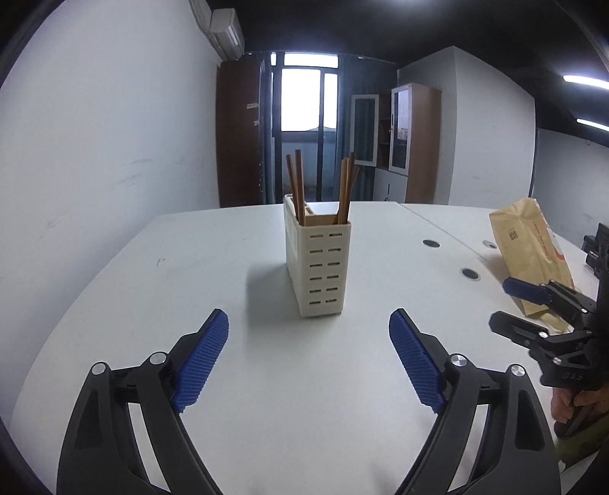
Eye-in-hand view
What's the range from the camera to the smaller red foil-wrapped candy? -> I can't answer that: there isn't a smaller red foil-wrapped candy in the photo.
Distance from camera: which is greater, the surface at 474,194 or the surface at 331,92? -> The surface at 331,92 sits farther back.
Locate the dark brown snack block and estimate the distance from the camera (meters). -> I can't find the dark brown snack block in this picture.
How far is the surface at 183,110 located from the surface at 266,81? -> About 1.97 m.
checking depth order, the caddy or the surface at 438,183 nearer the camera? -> Looks like the caddy.
